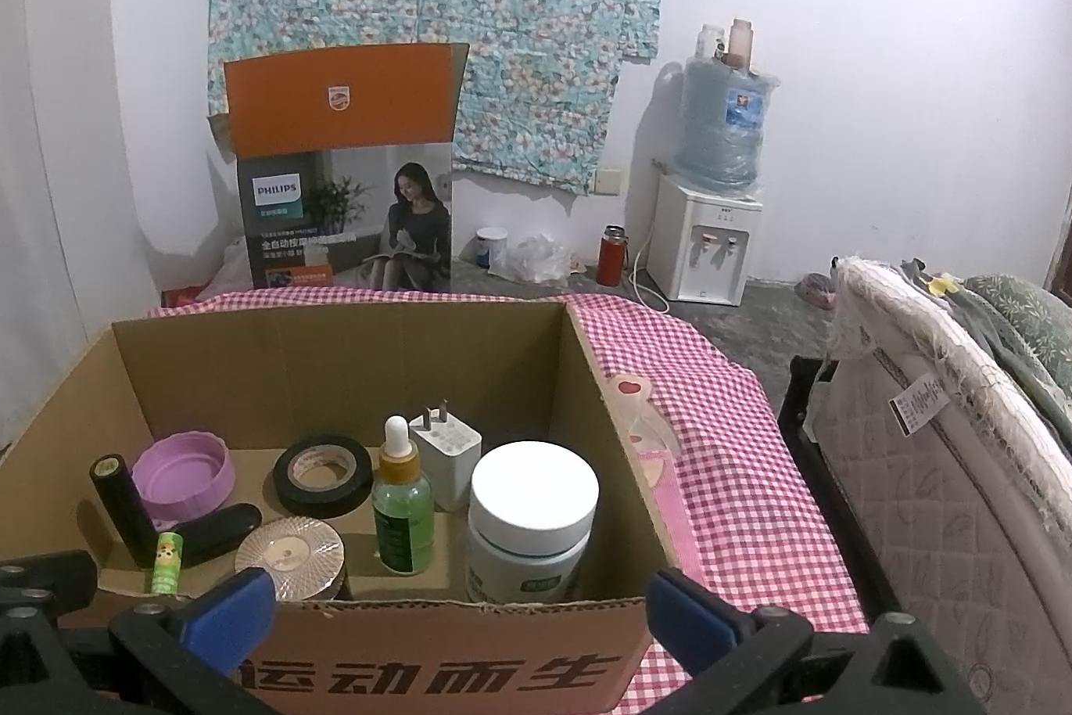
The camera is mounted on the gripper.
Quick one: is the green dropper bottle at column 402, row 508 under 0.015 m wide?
no

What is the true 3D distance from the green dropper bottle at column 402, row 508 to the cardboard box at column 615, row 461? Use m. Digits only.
0.108

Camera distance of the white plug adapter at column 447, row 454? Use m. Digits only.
0.341

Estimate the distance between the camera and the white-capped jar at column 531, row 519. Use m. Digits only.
0.213

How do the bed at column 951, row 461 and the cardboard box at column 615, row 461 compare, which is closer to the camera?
cardboard box

